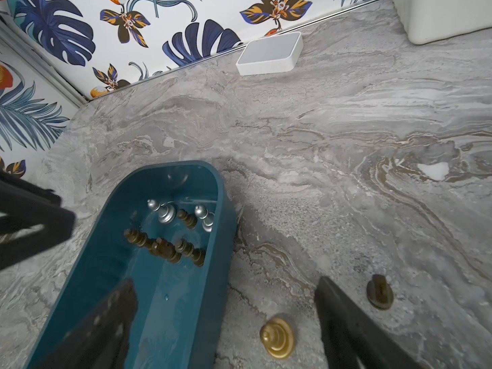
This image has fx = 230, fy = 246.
Prompt: how much to nudge the hand left or right for the small white box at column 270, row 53
Round it.
Response: Something like 7 centimeters to the right.

Prompt: Determine if the end effector, advanced 65 centimeters along its pointing direction, would still be short of the small white box. (yes/no)
Response: no

